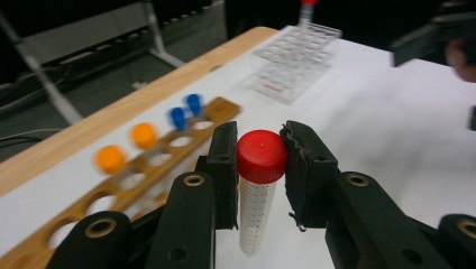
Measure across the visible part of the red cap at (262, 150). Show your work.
Actual span: about 2.0 cm
Edges: (262, 130), (262, 183)
Apparent span = 183 - 130 = 53 px
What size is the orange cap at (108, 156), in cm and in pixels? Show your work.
Actual span: about 2.2 cm
Edges: (101, 149), (122, 170)
Apparent span = sqrt((122 - 101)^2 + (170 - 149)^2) = 30 px
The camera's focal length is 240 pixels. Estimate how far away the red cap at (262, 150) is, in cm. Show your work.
Distance from the camera = focal length * actual span / apparent span = 240 * 2.0 / 53 = 9.1 cm
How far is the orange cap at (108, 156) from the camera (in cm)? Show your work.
Distance from the camera = focal length * actual span / apparent span = 240 * 2.2 / 30 = 17.6 cm
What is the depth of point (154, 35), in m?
1.714
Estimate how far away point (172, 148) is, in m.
0.235
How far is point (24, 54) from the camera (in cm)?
124.5
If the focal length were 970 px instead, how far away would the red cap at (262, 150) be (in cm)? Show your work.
Distance from the camera = focal length * actual span / apparent span = 970 * 2.0 / 53 = 36.6 cm
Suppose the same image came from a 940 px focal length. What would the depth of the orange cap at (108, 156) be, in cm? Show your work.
Distance from the camera = focal length * actual span / apparent span = 940 * 2.2 / 30 = 68.9 cm
